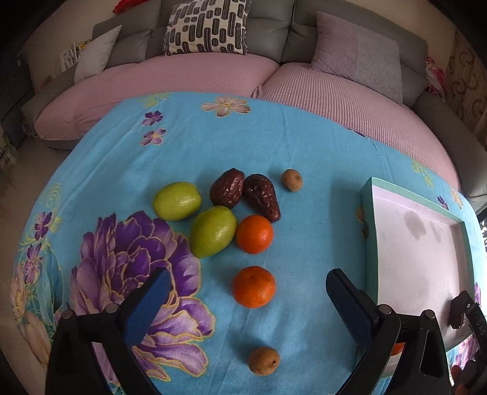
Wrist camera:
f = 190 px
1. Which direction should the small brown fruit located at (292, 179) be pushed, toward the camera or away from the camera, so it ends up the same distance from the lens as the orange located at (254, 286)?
Toward the camera
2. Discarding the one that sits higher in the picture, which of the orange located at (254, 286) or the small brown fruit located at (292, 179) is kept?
The orange
